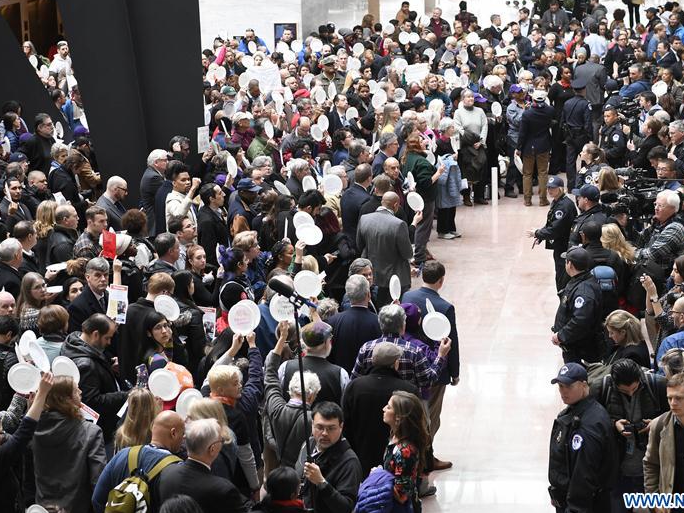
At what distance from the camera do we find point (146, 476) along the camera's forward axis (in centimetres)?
587

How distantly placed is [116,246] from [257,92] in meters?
7.02

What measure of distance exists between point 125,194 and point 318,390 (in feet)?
15.6

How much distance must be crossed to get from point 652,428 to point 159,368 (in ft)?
10.0

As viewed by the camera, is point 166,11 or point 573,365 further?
point 166,11

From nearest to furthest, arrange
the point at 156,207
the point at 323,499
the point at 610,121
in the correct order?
the point at 323,499 → the point at 156,207 → the point at 610,121

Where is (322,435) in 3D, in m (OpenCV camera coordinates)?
(-0.11, 0.98, 6.29)

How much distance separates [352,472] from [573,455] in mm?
1353

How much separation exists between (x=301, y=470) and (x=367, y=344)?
1314 millimetres

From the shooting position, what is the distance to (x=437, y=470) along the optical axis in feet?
29.7

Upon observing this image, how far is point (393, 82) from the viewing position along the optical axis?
17508 millimetres

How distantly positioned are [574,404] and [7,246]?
4.90 metres

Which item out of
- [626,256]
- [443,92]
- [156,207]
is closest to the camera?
[626,256]

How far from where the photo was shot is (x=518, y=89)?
1670 cm

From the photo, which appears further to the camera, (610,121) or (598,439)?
(610,121)

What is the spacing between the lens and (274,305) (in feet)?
25.4

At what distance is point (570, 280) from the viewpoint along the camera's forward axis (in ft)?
30.7

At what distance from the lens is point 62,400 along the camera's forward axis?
6549mm

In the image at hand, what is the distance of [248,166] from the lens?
12.8 meters

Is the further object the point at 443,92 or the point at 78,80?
the point at 443,92

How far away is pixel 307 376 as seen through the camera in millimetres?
7194

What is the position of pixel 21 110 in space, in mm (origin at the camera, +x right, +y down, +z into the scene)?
(-4499, -2049, 16025)

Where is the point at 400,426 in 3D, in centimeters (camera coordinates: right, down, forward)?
(32, 94, 634)
